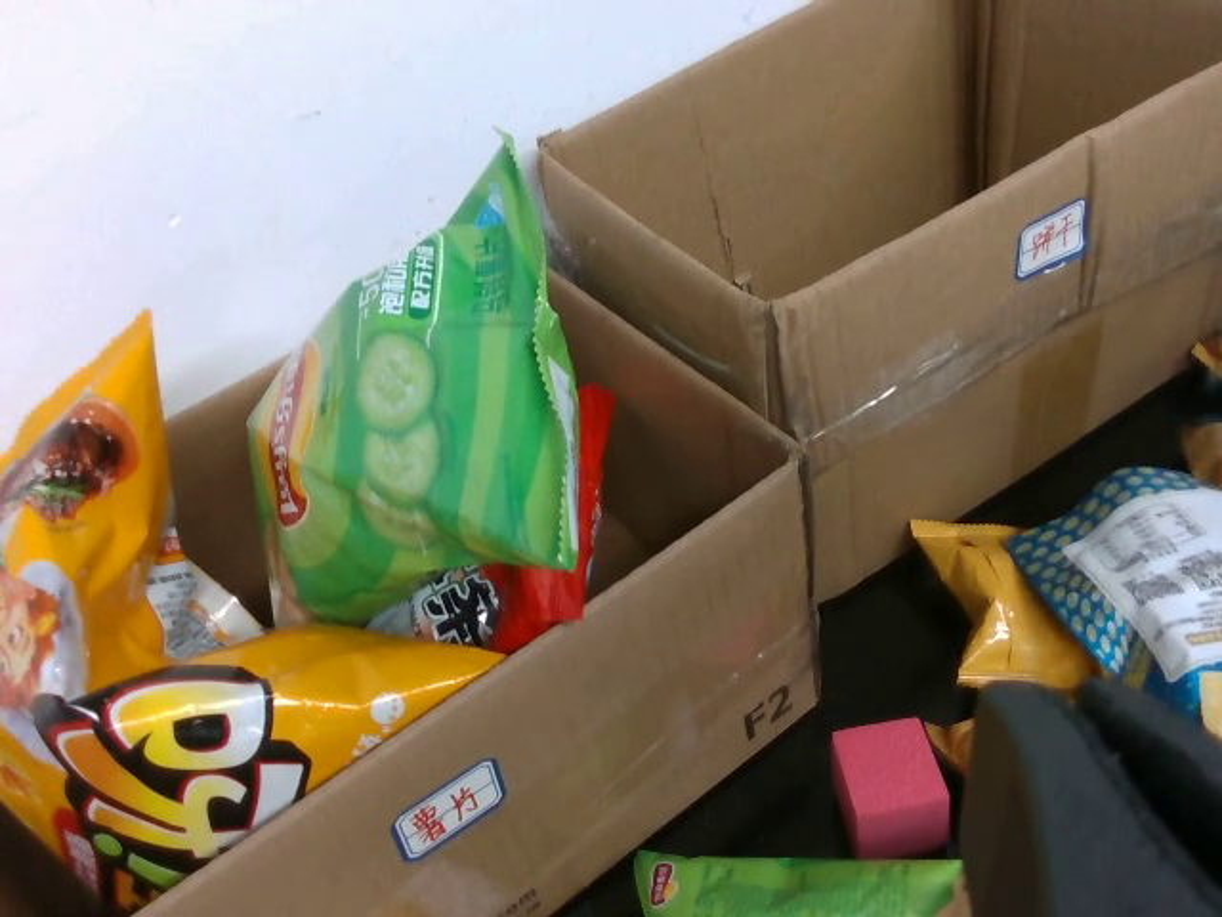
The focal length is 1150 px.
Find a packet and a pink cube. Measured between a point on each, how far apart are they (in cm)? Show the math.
Packet: pixel (676, 887), depth ≈ 41.9 cm
Pink cube: pixel (892, 793), depth ≈ 43.7 cm
Offset in the image plane ≈ 8.7 cm
Depth offset = 43.7 − 41.9 = 1.8 cm
Straight-line distance = √(offset in the image plane² + depth offset²) = √(8.7² + 1.8²) = 8.9 cm
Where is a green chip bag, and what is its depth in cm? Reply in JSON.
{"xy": [413, 438], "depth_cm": 33.6}
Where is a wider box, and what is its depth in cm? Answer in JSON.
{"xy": [875, 214], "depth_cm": 67.0}
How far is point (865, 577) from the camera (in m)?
0.56
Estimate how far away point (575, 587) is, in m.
0.38
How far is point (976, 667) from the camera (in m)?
0.49
